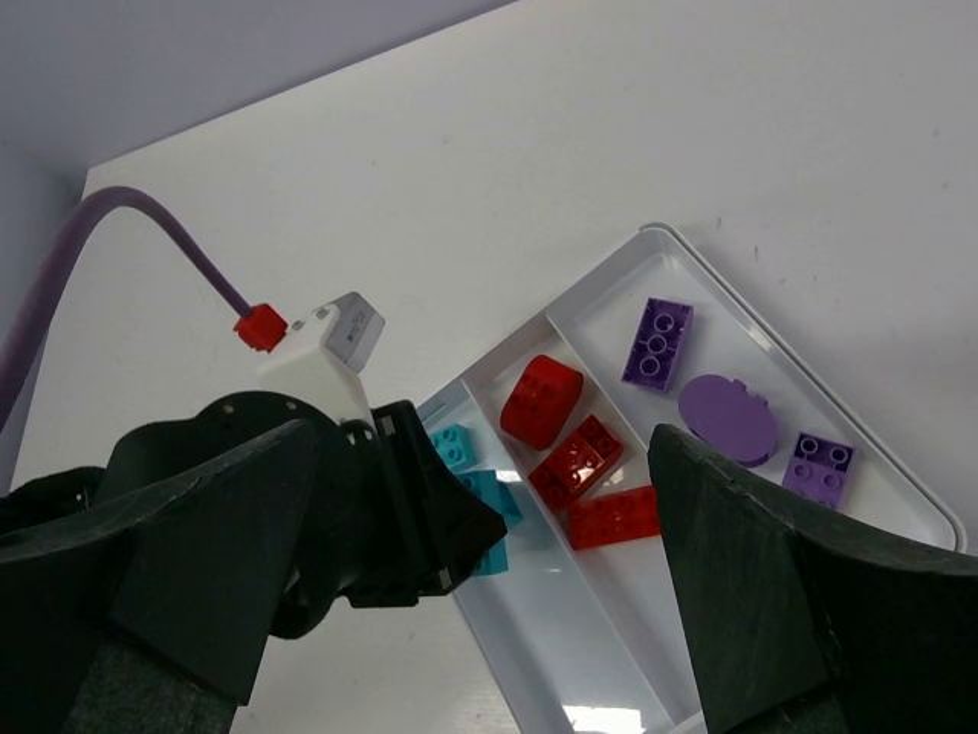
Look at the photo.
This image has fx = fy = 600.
How far is the tray near (612,643) from the end of the gripper fingers?
About 11.6 in from the tray near (612,643).

